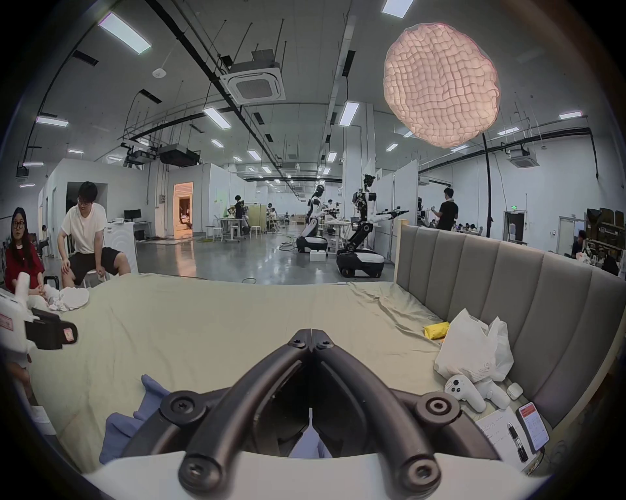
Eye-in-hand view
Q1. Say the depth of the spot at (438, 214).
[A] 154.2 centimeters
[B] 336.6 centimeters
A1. B

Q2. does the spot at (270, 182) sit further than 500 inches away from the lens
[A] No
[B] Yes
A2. A

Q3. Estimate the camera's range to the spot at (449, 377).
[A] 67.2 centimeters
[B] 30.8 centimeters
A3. B

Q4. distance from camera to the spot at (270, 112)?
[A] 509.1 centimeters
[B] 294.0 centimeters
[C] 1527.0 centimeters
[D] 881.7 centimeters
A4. A

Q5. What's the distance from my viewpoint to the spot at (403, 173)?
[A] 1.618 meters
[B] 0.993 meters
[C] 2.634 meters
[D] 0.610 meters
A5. C

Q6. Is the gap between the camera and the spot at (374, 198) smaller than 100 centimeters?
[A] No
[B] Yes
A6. A

